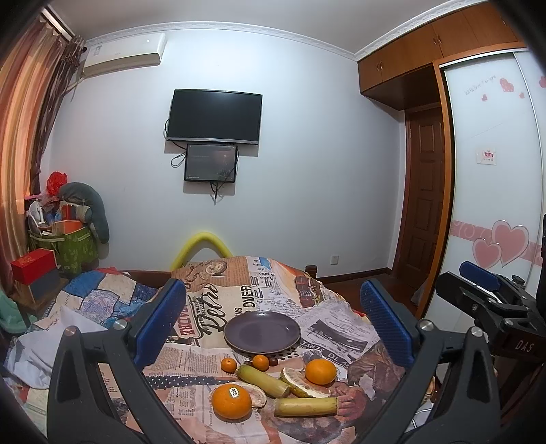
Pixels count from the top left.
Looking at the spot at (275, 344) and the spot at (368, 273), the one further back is the spot at (368, 273).
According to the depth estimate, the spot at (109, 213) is 1.35m from the camera.
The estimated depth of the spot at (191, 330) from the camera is 0.46m.
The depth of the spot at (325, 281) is 2.04m.
